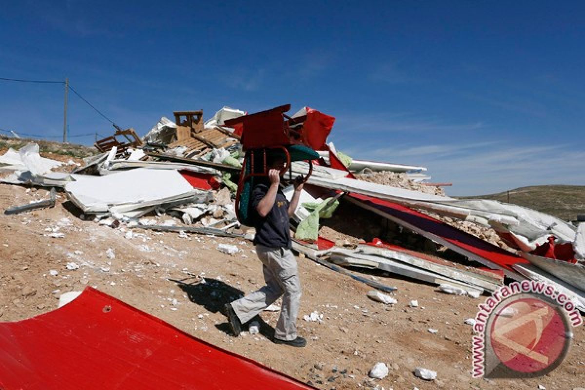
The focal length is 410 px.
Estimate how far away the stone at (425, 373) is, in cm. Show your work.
Endpoints: (413, 371), (436, 377)
Actual span ≈ 17.1 cm
Span in pixels = sqrt((436 - 413)^2 + (377 - 371)^2) = 24 px
Distance = focal length * actual span / span in pixels = 410 * 17.1 / 24 = 292.1 cm
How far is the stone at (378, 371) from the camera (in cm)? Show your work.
Endpoints: (369, 372), (388, 372)
Actual span ≈ 14.1 cm
Span in pixels = 388 - 369 = 19 px
Distance = focal length * actual span / span in pixels = 410 * 14.1 / 19 = 304.3 cm
